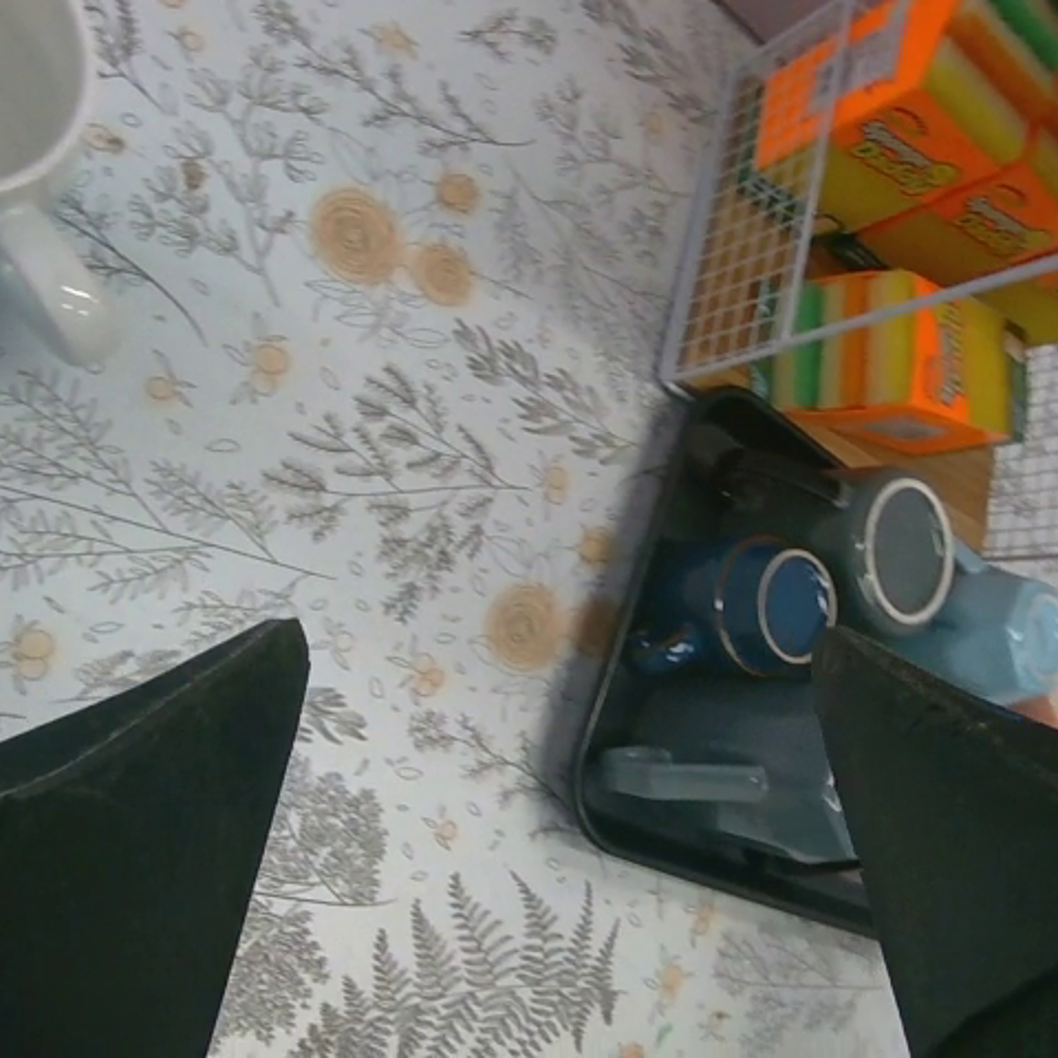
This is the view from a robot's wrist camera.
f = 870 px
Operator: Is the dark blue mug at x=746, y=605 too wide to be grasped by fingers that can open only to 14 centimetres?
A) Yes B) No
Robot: B
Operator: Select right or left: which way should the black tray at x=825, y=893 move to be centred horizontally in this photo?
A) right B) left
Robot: B
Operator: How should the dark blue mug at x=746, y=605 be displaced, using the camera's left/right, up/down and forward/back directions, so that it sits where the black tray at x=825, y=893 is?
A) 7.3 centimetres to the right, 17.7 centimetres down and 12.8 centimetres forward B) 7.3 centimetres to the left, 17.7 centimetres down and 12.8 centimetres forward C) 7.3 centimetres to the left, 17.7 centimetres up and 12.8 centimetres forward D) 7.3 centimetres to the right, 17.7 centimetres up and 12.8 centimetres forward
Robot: A
